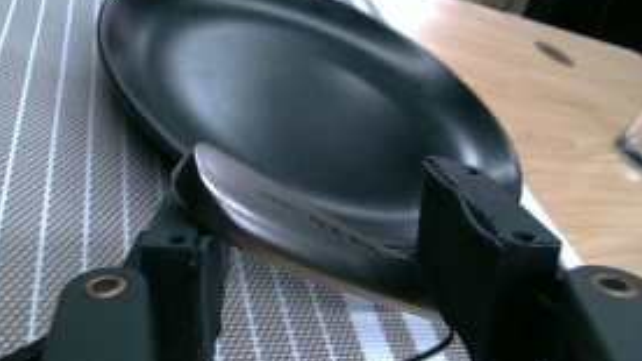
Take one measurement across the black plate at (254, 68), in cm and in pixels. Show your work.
Physical size ≈ 20.2 cm
Edge pixels: (100, 17), (520, 184)
Size in the image = √((520 - 100)² + (184 - 17)²) = 452 px
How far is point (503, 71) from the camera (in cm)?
43.5
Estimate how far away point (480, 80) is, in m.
0.397
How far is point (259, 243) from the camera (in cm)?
8.4
